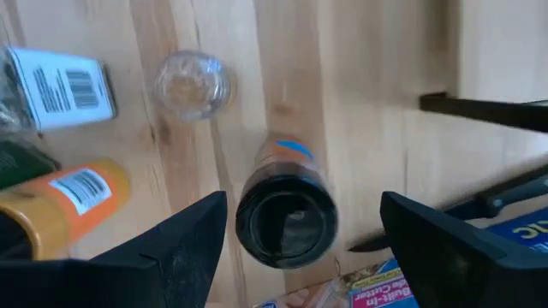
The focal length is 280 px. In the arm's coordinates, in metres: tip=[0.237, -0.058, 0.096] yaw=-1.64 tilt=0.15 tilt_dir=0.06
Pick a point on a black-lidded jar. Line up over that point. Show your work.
Black-lidded jar: pixel (286, 215)
Going straight down, the gripper lands at: (305, 198)
Offset right in the image ~ -0.007 m
Offset up in the image ~ -0.008 m
Image right, in the arm's axes = (cos(yaw), sin(yaw)) = (cos(-1.64), sin(-1.64)) = (-0.069, -0.998)
Image up, in the arm's axes = (-sin(yaw), cos(yaw)) = (0.998, -0.069)
Move = offset right * image right + offset up * image up = -0.007 * (-0.069, -0.998) + (-0.008) * (0.998, -0.069) = (-0.008, 0.008) m
New position = tip + move = (0.237, -0.058) + (-0.008, 0.008) = (0.229, -0.050) m
Length of the move = sqrt((-0.008)**2 + 0.008**2) = 0.011 m
Already lined up (within 0.02 m)? 0.011 < 0.02, so yes
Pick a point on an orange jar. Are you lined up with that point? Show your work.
Orange jar: pixel (54, 208)
Going straight down, the gripper lands at: (305, 198)
Offset right in the image ~ -0.137 m
Offset up in the image ~ -0.020 m
Image right, in the arm's axes = (cos(yaw), sin(yaw)) = (cos(-1.64), sin(-1.64)) = (-0.069, -0.998)
Image up, in the arm's axes = (-sin(yaw), cos(yaw)) = (0.998, -0.069)
Move = offset right * image right + offset up * image up = -0.137 * (-0.069, -0.998) + (-0.020) * (0.998, -0.069) = (-0.011, 0.138) m
New position = tip + move = (0.237, -0.058) + (-0.011, 0.138) = (0.226, 0.080) m
Length of the move = sqrt((-0.011)**2 + 0.138**2) = 0.138 m
Lined up (within 0.02 m)? 0.138 >= 0.02, so no
